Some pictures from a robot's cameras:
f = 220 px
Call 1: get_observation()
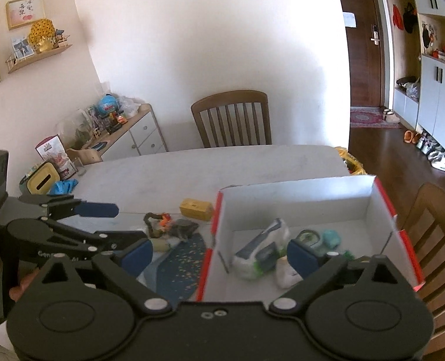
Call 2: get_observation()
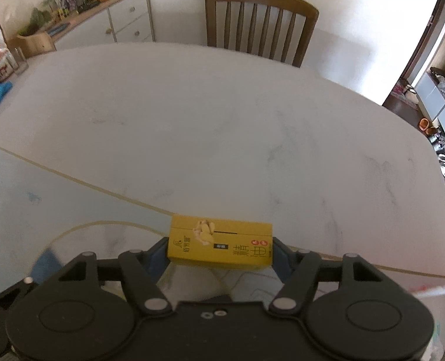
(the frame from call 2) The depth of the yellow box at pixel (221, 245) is 12.4 centimeters.
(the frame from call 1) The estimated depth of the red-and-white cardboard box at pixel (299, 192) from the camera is 35.7 centimeters.
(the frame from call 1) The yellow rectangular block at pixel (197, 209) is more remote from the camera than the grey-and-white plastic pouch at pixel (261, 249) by 14.6 centimeters.
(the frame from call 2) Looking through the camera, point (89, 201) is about 19.4 centimeters away.
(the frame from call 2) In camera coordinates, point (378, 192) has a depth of 21.4 centimeters.
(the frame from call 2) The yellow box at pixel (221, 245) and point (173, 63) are 30.4 centimeters apart.
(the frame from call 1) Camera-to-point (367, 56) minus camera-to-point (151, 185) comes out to 134.2 centimeters.
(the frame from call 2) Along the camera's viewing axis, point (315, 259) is 8.5 centimeters out.
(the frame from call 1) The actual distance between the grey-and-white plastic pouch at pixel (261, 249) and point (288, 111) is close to 111.9 centimeters.
